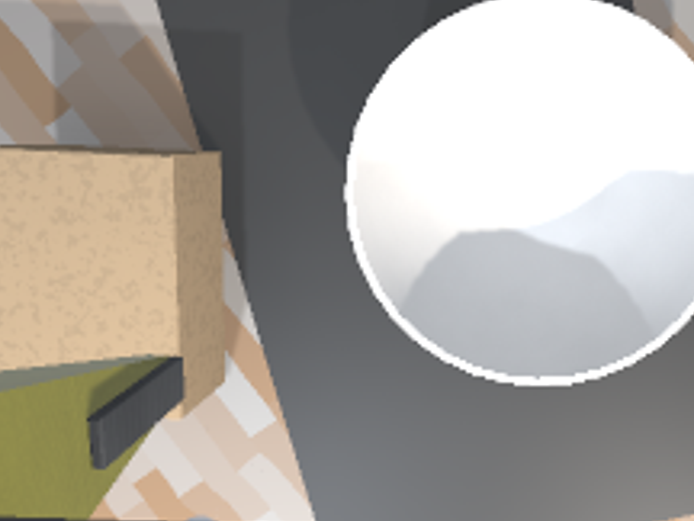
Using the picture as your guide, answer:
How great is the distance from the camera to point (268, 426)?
36.4 cm

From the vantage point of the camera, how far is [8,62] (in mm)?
361

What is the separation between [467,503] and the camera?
345 millimetres

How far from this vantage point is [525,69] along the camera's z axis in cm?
28.7

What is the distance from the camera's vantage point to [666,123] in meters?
0.268

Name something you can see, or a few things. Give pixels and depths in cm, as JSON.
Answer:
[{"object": "bowl", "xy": [541, 188], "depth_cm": 30.5}, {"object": "box", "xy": [107, 258], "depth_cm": 31.2}]

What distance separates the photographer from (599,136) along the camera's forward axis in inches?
11.57
